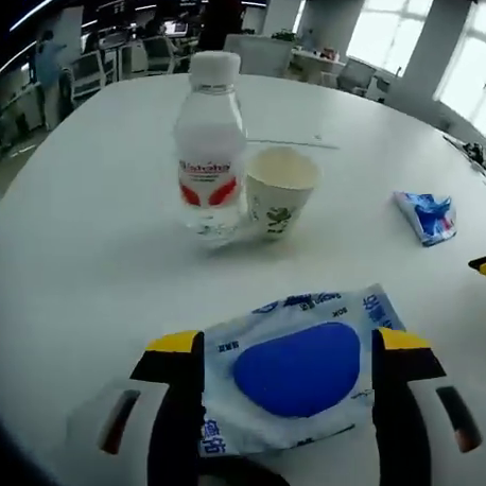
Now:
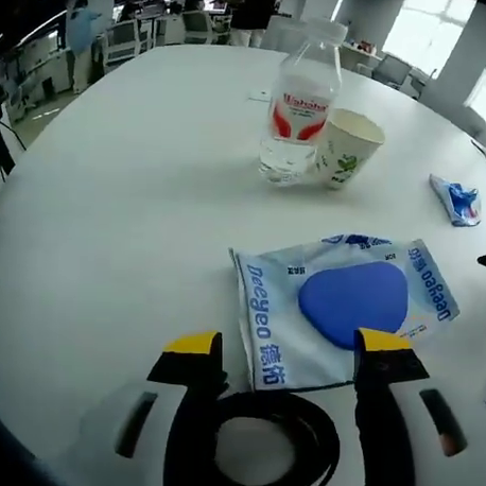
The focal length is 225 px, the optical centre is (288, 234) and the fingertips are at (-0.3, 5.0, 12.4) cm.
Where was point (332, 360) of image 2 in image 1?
[273, 429]
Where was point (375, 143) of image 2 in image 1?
[304, 190]
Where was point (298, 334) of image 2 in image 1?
[235, 408]
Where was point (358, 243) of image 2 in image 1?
[299, 304]
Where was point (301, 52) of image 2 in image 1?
[189, 110]
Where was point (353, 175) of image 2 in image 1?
[292, 222]
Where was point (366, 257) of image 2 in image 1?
[309, 319]
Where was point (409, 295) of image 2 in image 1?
[361, 354]
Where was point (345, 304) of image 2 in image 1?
[282, 376]
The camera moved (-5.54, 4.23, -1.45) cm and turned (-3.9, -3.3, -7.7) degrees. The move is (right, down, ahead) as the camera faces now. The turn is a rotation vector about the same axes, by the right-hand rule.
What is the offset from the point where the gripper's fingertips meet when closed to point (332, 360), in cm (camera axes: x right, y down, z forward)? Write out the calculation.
In image 1: (273, 429)
Lens distortion: too large to triangulate
Estimated depth ≈ 14.5 cm
Right of the camera ≈ 3.3 cm
Down from the camera ≈ 9.3 cm
From the fingertips = (right, down, depth) - fingertips = (3.3, 9.3, 14.5) - (-0.3, 5.0, 12.4) = (3.6, 4.3, 2.1) cm
Is that point where the fingertips would close? no
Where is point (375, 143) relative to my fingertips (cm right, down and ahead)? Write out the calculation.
In image 1: (304, 190)
Lens distortion: too large to triangulate
Estimated depth ≈ 20.1 cm
Right of the camera ≈ 8.7 cm
Down from the camera ≈ -9.1 cm
From the fingertips = (right, down, depth) - fingertips = (8.7, -9.1, 20.1) - (-0.3, 5.0, 12.4) = (9.0, -14.1, 7.7) cm
Is that point where the fingertips would close? no
